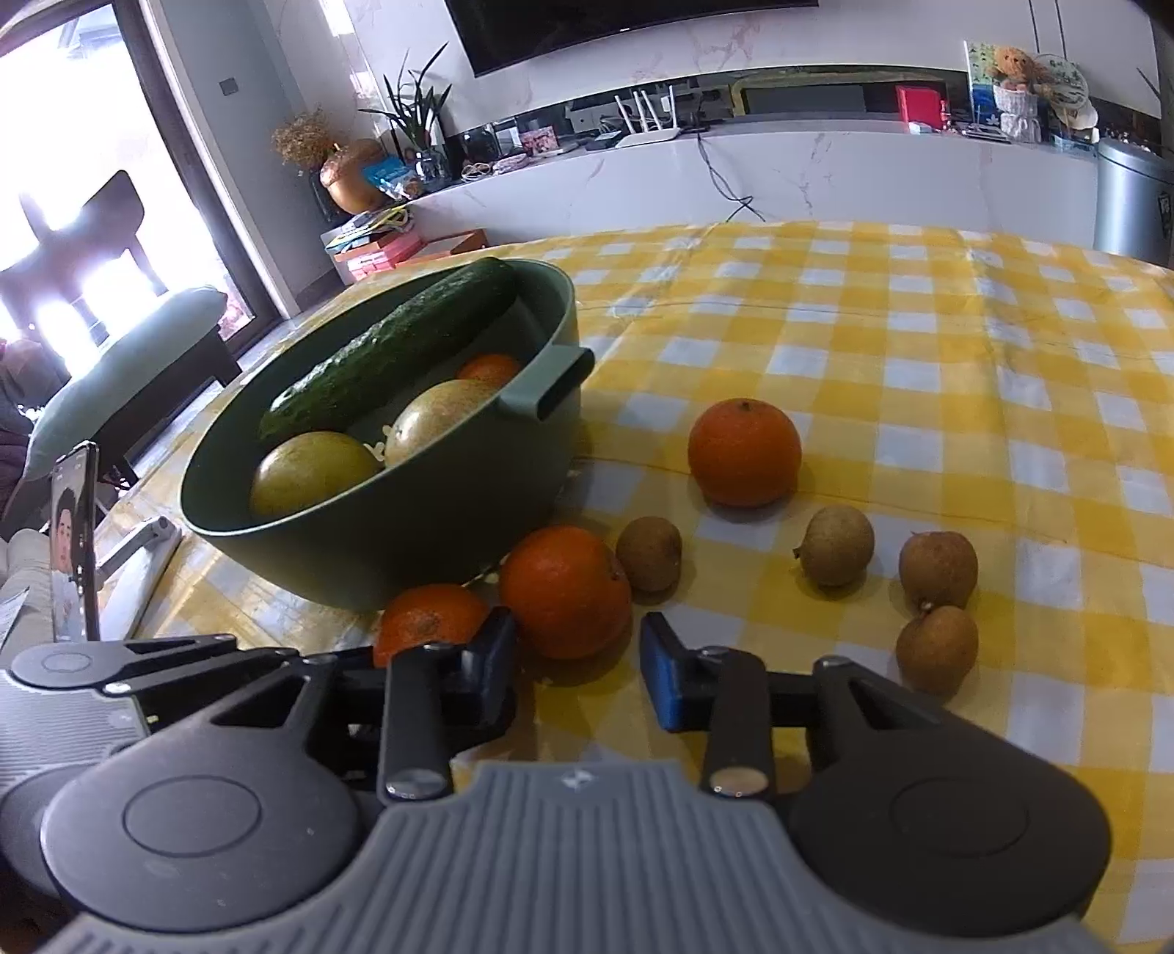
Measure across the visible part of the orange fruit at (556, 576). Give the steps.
Real size: about 4.2 cm
Opposite edges: (532, 533), (598, 650)
Size in the image = sqrt((598 - 532)^2 + (650 - 533)^2) = 134 px
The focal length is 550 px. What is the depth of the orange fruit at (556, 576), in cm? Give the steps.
Distance from the camera = focal length * real size / size in the image = 550 * 4.2 / 134 = 17.2 cm
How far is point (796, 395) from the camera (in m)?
0.25
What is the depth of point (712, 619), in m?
0.18
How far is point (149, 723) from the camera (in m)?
0.10
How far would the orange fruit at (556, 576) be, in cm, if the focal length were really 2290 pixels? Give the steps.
Distance from the camera = focal length * real size / size in the image = 2290 * 4.2 / 134 = 71.8 cm
